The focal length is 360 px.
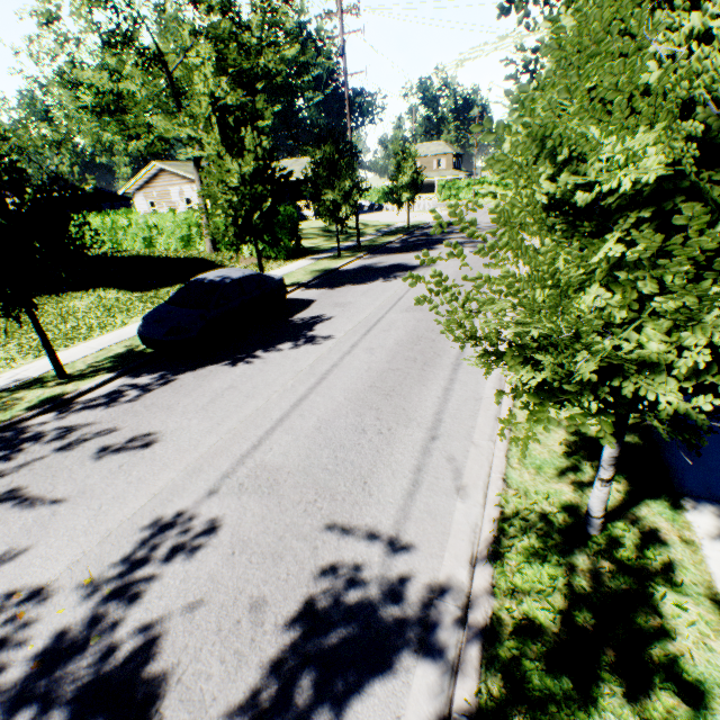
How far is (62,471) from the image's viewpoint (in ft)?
19.1

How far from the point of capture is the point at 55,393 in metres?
8.17

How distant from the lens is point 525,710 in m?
2.70

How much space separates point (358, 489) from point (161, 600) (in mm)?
2500

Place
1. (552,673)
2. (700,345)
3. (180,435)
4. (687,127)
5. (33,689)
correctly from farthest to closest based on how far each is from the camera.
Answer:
(180,435)
(33,689)
(552,673)
(700,345)
(687,127)

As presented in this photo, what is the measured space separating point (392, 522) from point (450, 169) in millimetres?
78082

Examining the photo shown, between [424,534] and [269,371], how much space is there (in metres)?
5.42

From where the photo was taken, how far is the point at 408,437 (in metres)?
5.93

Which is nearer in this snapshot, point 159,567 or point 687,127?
point 687,127

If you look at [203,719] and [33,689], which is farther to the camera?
[33,689]

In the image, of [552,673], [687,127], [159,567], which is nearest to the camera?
[687,127]

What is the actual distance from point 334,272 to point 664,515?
15.8 meters

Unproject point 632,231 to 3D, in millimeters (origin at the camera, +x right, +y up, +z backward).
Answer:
(1578, 745, -2082)

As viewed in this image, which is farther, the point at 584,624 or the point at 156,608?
the point at 156,608

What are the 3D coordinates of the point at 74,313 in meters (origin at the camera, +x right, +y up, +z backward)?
(-11.08, 1.81, -13.99)

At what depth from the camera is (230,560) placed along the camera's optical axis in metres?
4.16

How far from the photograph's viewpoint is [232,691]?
307 cm

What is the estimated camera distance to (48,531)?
474cm

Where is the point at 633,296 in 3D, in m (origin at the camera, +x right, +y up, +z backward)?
(1.73, 0.40, -2.27)

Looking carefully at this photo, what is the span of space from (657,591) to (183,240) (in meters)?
27.0

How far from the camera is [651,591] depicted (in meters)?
3.38

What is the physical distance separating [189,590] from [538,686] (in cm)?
342

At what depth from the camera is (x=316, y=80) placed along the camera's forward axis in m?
79.1
